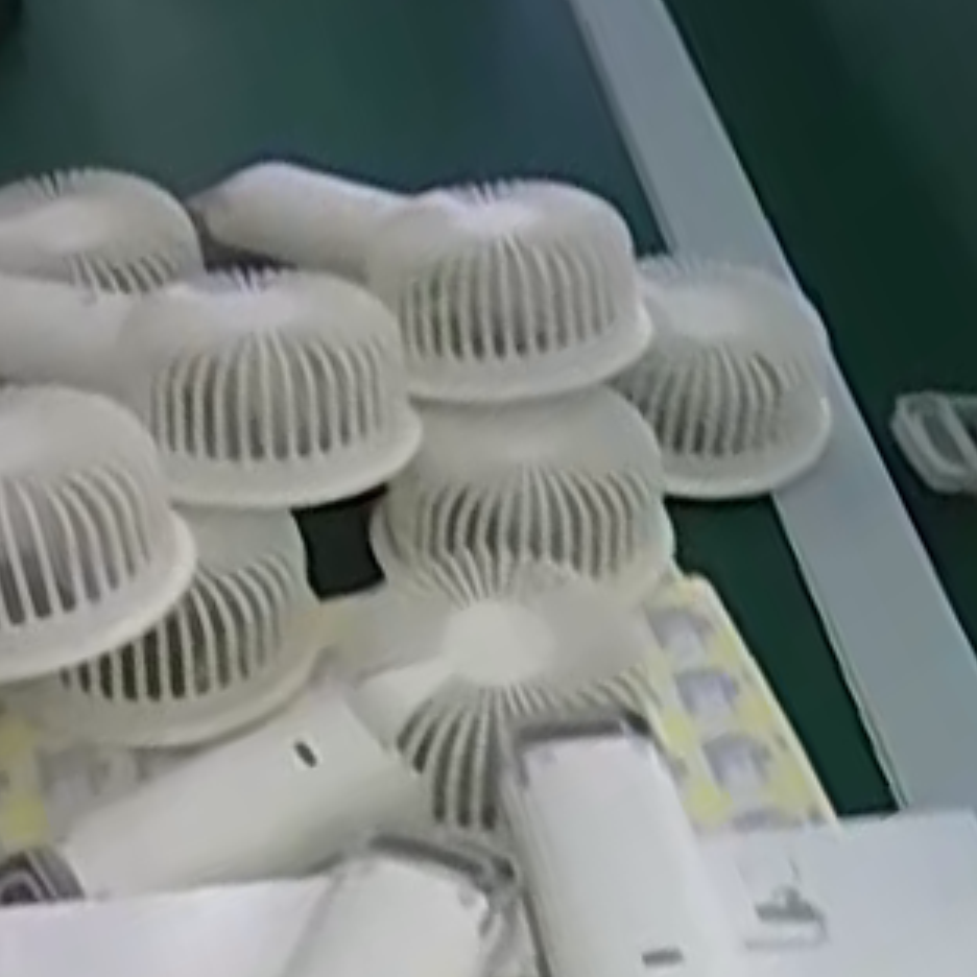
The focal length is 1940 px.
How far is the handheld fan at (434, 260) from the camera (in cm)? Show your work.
Endpoints: (201, 227), (637, 257)
Real size ≈ 14.1 cm
Size in pixels = √((637 - 201)² + (257 - 227)²) = 437 px
Distance = focal length × real size / size in pixels = 1940 × 14.1 / 437 = 62.6 cm
